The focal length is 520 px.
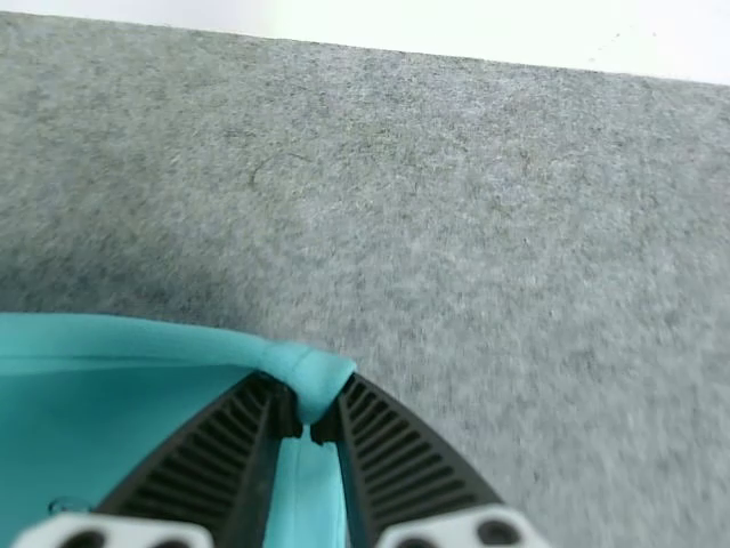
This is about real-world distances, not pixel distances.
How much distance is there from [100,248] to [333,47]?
16.8 centimetres

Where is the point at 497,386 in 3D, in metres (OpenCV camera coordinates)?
(0.060, 0.050, 0.221)

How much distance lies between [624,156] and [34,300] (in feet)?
0.974

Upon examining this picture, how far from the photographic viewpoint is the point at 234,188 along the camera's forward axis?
261mm

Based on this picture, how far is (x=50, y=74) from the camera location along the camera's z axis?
29.3cm

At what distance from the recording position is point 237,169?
0.265 m

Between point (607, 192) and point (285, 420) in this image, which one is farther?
point (607, 192)

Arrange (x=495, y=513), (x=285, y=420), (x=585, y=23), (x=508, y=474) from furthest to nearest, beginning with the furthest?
(x=585, y=23) > (x=508, y=474) > (x=285, y=420) > (x=495, y=513)

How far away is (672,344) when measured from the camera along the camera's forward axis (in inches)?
9.05

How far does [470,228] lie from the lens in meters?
0.252

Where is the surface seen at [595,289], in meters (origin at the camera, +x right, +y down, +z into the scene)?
(0.110, 0.009, 0.240)

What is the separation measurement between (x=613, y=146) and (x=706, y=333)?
10.3 cm

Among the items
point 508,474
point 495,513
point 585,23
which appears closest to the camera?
point 495,513

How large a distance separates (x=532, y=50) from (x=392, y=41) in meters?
0.077

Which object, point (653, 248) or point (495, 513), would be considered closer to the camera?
point (495, 513)

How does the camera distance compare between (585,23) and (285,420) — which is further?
(585,23)

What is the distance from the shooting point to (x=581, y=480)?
20.7 centimetres

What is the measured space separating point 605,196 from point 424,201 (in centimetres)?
9.0

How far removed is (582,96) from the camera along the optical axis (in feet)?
0.938

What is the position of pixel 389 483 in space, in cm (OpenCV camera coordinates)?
(0.5, 3.6, 8.8)

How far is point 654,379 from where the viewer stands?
0.734 feet

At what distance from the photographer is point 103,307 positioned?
0.785ft

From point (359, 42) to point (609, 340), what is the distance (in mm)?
201
